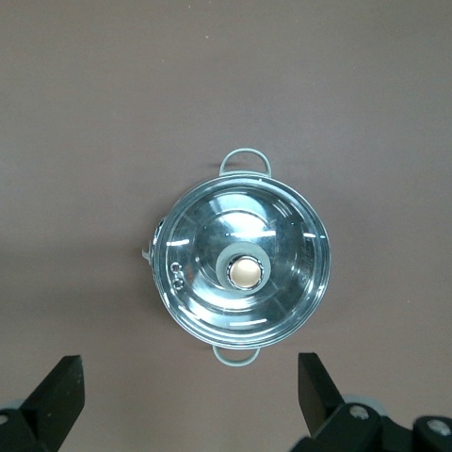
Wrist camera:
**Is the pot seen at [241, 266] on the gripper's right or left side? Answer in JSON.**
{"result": "right"}

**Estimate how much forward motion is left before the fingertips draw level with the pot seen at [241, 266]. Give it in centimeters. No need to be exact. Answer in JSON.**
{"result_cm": 28}

